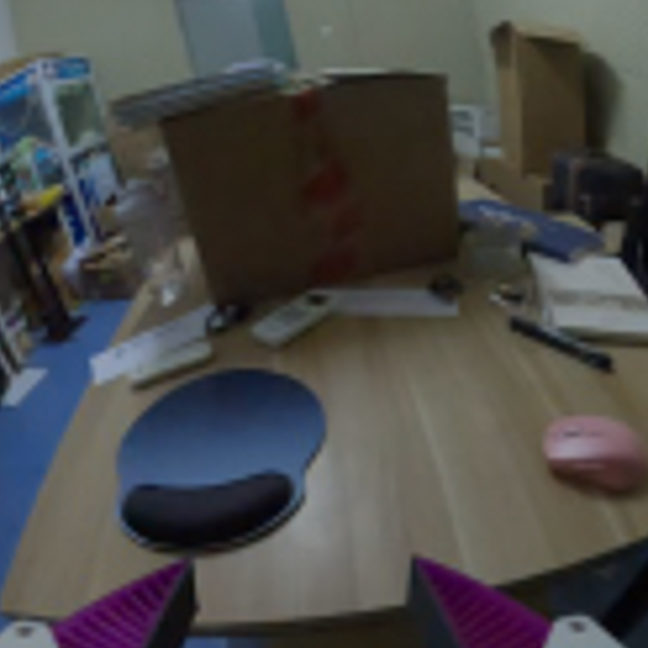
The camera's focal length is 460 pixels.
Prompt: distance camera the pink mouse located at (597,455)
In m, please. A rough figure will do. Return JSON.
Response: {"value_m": 0.33}

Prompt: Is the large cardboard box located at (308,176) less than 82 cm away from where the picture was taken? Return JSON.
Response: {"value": true}

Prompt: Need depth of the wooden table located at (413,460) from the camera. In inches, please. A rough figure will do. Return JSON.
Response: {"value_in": 16}

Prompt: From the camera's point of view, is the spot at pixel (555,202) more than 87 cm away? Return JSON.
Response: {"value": true}

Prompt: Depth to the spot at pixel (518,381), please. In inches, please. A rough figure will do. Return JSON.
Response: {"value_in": 18}

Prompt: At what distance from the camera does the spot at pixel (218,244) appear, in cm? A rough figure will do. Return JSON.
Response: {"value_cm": 66}

